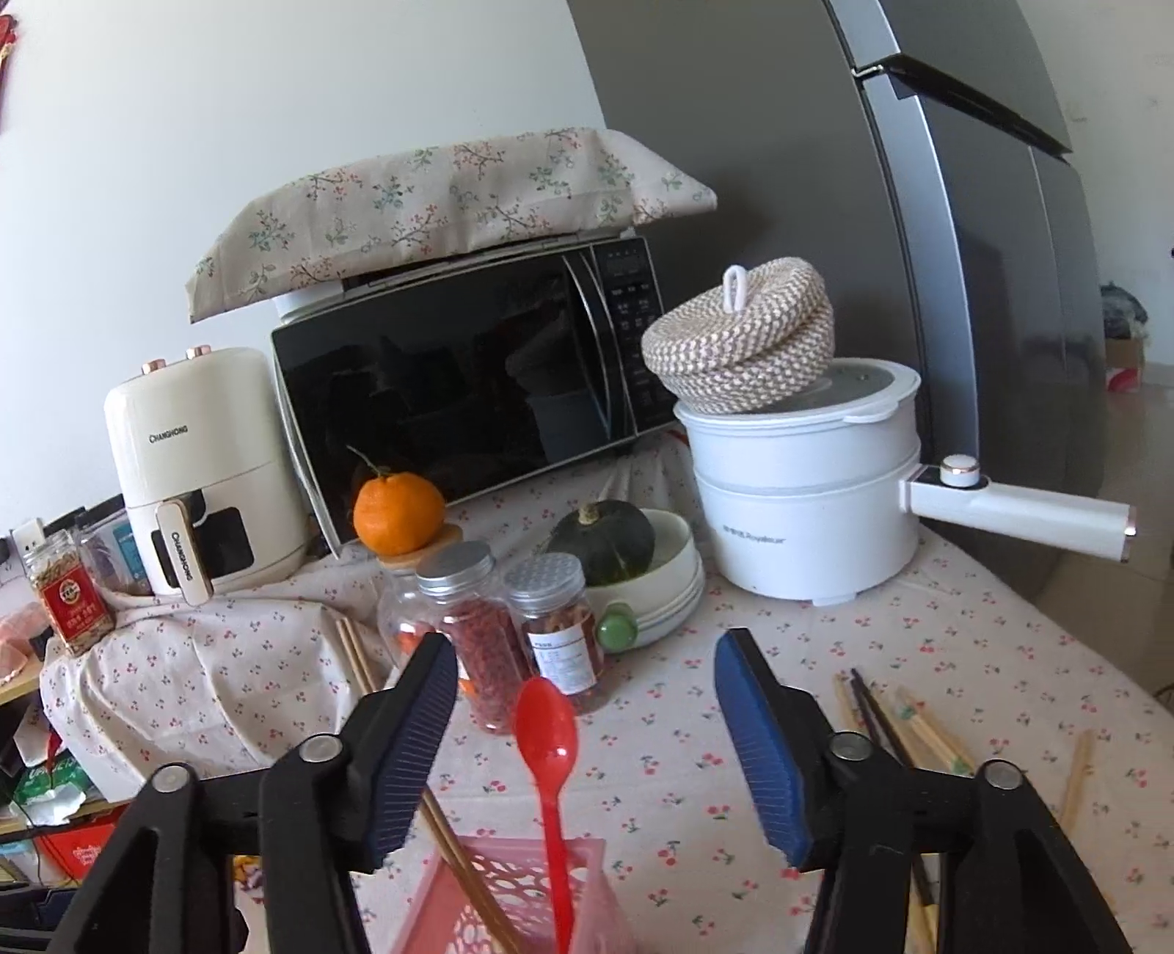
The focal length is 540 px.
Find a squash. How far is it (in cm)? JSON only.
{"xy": [397, 518], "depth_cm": 44.2}
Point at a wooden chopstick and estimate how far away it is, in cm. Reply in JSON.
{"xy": [495, 919], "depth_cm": 17.9}
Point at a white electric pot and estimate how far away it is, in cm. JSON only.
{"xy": [817, 488], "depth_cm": 40.6}
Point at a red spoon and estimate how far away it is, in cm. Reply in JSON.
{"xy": [544, 720], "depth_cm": 19.7}
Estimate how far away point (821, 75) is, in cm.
45.5
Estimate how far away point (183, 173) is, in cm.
59.4
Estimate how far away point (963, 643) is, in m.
0.346
